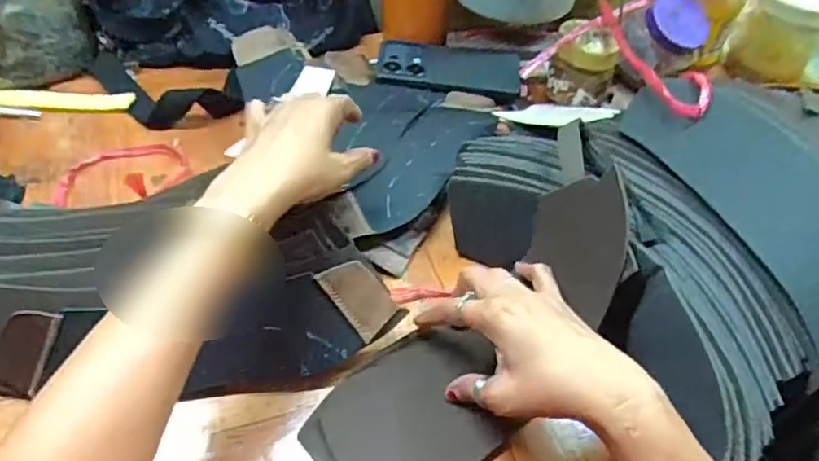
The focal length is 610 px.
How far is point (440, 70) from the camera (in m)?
0.69
